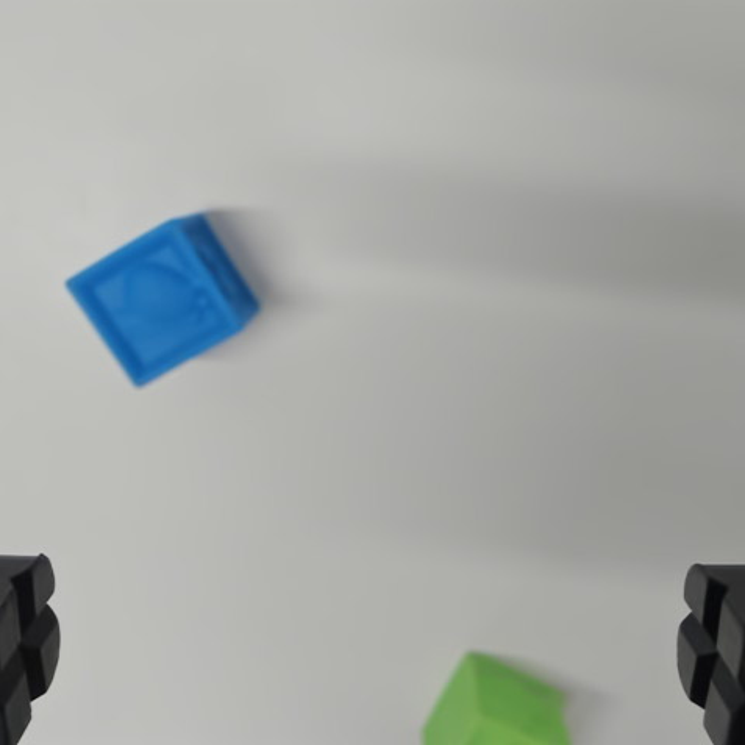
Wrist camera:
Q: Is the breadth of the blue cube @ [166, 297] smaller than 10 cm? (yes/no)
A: yes
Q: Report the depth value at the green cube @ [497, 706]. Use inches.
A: 15.3 in
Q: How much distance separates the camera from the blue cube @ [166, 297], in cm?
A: 33.9 cm
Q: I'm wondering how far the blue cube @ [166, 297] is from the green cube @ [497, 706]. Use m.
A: 0.251 m
